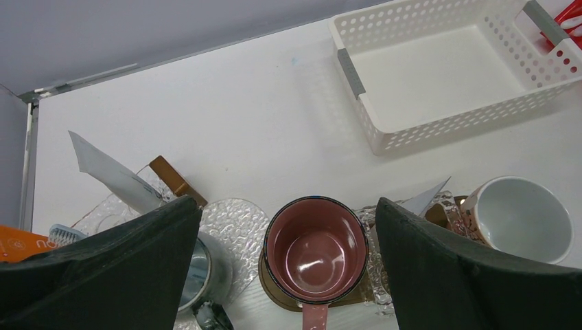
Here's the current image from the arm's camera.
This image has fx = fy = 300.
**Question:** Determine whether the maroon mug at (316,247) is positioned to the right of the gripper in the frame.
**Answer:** yes

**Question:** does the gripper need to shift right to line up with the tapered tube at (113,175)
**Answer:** no

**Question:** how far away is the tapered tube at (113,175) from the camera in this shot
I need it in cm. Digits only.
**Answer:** 27.6

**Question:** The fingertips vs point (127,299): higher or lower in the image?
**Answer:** higher

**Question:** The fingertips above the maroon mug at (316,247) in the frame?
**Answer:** yes

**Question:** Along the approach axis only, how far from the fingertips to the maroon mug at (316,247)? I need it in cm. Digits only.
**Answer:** 6.3

